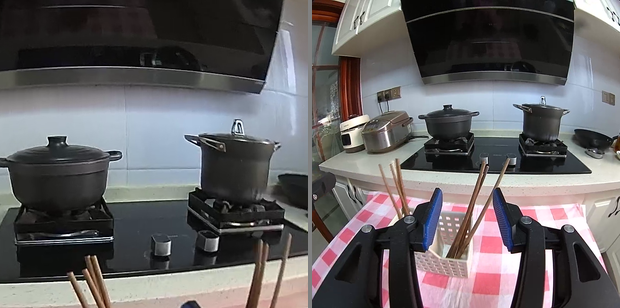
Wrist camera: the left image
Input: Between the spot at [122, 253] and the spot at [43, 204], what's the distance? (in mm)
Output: Straight line: 196 mm.
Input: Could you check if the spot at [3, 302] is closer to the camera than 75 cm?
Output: yep
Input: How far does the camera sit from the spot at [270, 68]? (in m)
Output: About 1.174 m from the camera.
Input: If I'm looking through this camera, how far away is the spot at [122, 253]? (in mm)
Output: The spot at [122, 253] sits about 590 mm away.
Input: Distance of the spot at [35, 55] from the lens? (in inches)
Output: The spot at [35, 55] sits about 31.1 in away.
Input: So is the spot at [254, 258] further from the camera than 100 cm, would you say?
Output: nope
